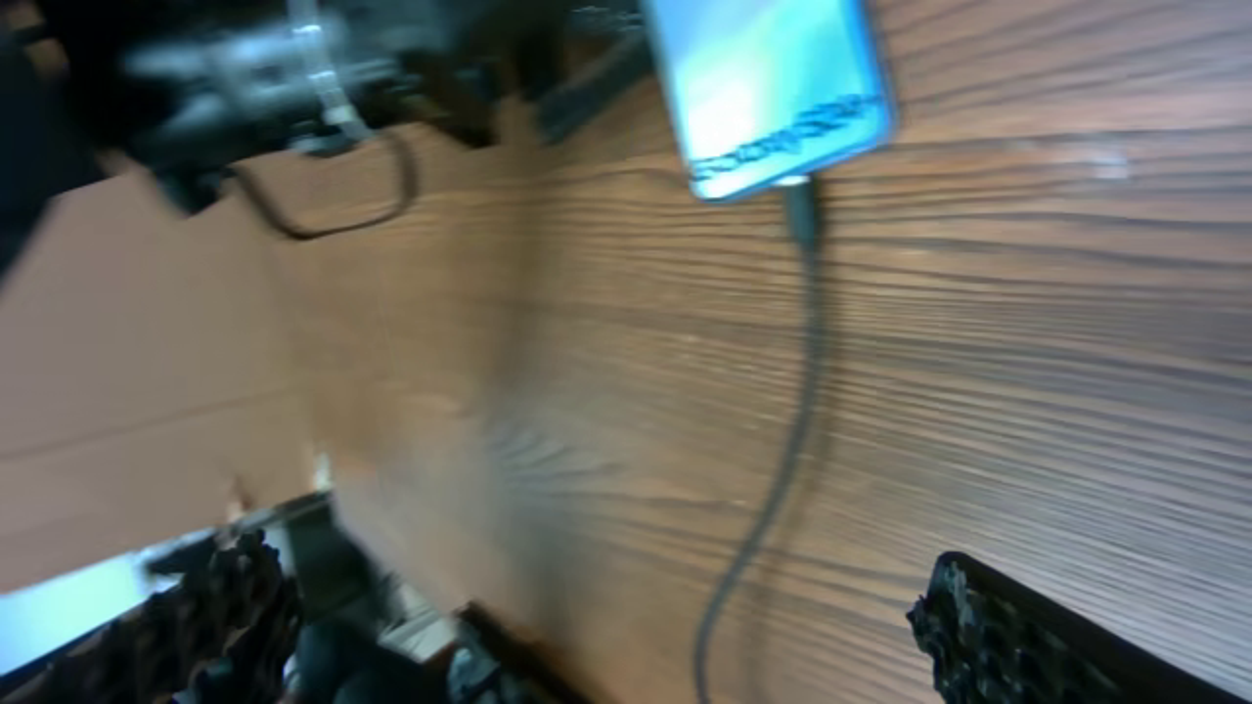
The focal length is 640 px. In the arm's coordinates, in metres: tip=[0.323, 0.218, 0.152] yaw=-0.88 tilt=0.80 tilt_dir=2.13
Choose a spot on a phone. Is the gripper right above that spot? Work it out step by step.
Phone: at (767, 61)
Where the gripper would land: (988, 344)
Offset right in the image ≈ -0.086 m
Offset up in the image ≈ 0.087 m
Image right, in the arm's axes = (cos(yaw), sin(yaw)) = (cos(-0.88), sin(-0.88)) = (0.637, -0.771)
Image up, in the arm's axes = (-sin(yaw), cos(yaw)) = (0.771, 0.637)
Move = offset right × image right + offset up × image up = -0.086 × (0.637, -0.771) + 0.087 × (0.771, 0.637) = (0.012, 0.122) m
Goal = tip + move = (0.323, 0.218) + (0.012, 0.122) = (0.335, 0.340) m
Distance to move = √(0.012² + 0.122²) = 0.123 m
Lined up (within 0.02 m)? 0.123 ≥ 0.02, so no
